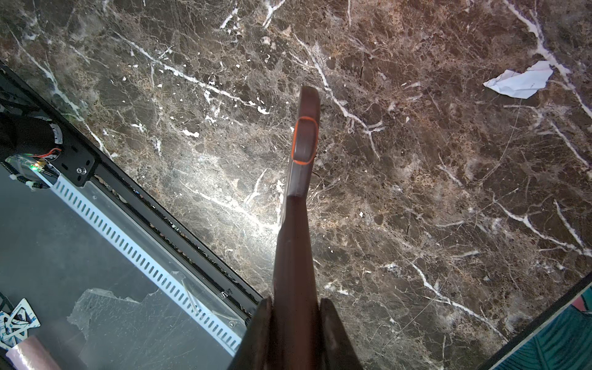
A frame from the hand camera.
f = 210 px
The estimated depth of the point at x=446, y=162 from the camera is 12.8 in.
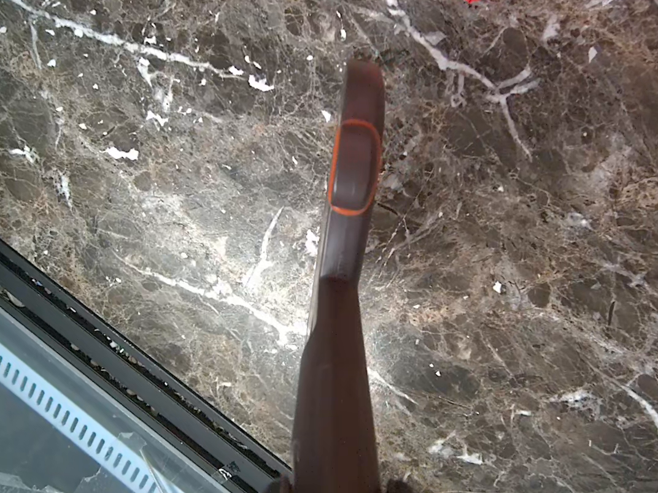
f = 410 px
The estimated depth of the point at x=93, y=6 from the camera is 13.8 in.
